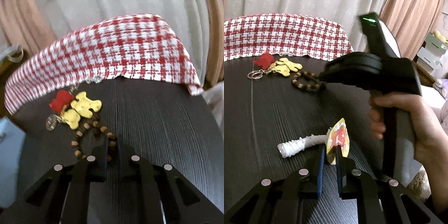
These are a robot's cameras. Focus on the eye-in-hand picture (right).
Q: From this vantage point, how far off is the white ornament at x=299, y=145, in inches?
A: 5.1 in
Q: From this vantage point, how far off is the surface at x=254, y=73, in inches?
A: 8.0 in
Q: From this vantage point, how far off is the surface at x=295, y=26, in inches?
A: 10.5 in
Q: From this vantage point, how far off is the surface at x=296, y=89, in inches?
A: 8.4 in
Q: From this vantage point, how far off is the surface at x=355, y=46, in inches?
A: 37.1 in
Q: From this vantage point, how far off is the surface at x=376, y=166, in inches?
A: 6.3 in
